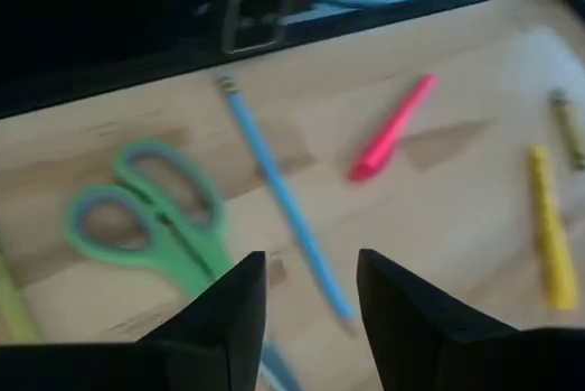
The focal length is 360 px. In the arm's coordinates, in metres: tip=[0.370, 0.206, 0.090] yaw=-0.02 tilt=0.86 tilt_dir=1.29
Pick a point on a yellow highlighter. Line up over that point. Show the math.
Yellow highlighter: at (562, 276)
Spot straight below the gripper: (244, 318)
Offset right in the image ≈ 0.226 m
Offset up in the image ≈ 0.037 m
Image right, in the arm's axes = (cos(yaw), sin(yaw)) = (cos(-0.02), sin(-0.02)) = (1.000, -0.020)
Image up, in the arm's axes = (-sin(yaw), cos(yaw)) = (0.020, 1.000)
Move = offset right · image right + offset up · image up = 0.226 · (1.000, -0.020) + 0.037 · (0.020, 1.000) = (0.227, 0.032) m
Goal = tip + move = (0.370, 0.206) + (0.227, 0.032) = (0.597, 0.238) m
Distance to move = √(0.227² + 0.032²) = 0.229 m
Lined up already (within 0.02 m)? 0.229 ≥ 0.02, so no
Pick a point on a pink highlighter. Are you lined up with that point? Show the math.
Pink highlighter: at (377, 152)
Spot straight below the gripper: (244, 318)
Offset right in the image ≈ 0.086 m
Offset up in the image ≈ 0.112 m
Image right, in the arm's axes = (cos(yaw), sin(yaw)) = (cos(-0.02), sin(-0.02)) = (1.000, -0.020)
Image up, in the arm's axes = (-sin(yaw), cos(yaw)) = (0.020, 1.000)
Move = offset right · image right + offset up · image up = 0.086 · (1.000, -0.020) + 0.112 · (0.020, 1.000) = (0.088, 0.110) m
Goal = tip + move = (0.370, 0.206) + (0.088, 0.110) = (0.458, 0.316) m
Distance to move = √(0.088² + 0.110²) = 0.141 m
Lined up (within 0.02 m)? 0.141 ≥ 0.02, so no
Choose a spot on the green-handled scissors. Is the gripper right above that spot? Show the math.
Green-handled scissors: at (184, 251)
Spot straight below the gripper: (244, 318)
Offset right in the image ≈ -0.035 m
Offset up in the image ≈ 0.033 m
Image right, in the arm's axes = (cos(yaw), sin(yaw)) = (cos(-0.02), sin(-0.02)) = (1.000, -0.020)
Image up, in the arm's axes = (-sin(yaw), cos(yaw)) = (0.020, 1.000)
Move = offset right · image right + offset up · image up = -0.035 · (1.000, -0.020) + 0.033 · (0.020, 1.000) = (-0.034, 0.034) m
Goal = tip + move = (0.370, 0.206) + (-0.034, 0.034) = (0.336, 0.240) m
Distance to move = √((-0.034)² + 0.034²) = 0.048 m
Lined up (within 0.02 m)? 0.048 ≥ 0.02, so no
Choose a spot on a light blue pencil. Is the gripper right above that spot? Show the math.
Light blue pencil: at (342, 308)
Spot straight below the gripper: (244, 318)
Offset right in the image ≈ 0.058 m
Offset up in the image ≈ 0.008 m
Image right, in the arm's axes = (cos(yaw), sin(yaw)) = (cos(-0.02), sin(-0.02)) = (1.000, -0.020)
Image up, in the arm's axes = (-sin(yaw), cos(yaw)) = (0.020, 1.000)
Move = offset right · image right + offset up · image up = 0.058 · (1.000, -0.020) + 0.008 · (0.020, 1.000) = (0.058, 0.007) m
Goal = tip + move = (0.370, 0.206) + (0.058, 0.007) = (0.428, 0.213) m
Distance to move = √(0.058² + 0.007²) = 0.058 m
Lined up (within 0.02 m)? 0.058 ≥ 0.02, so no
